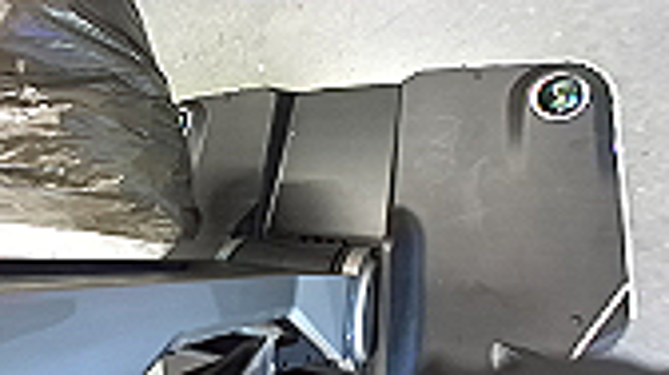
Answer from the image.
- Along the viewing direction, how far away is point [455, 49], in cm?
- 71.6cm
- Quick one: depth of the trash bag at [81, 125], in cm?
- 28.3cm
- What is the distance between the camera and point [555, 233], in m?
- 0.367m
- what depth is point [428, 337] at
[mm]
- 371mm
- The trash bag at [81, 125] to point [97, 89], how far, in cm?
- 3.3cm
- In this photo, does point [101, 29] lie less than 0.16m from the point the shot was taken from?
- no
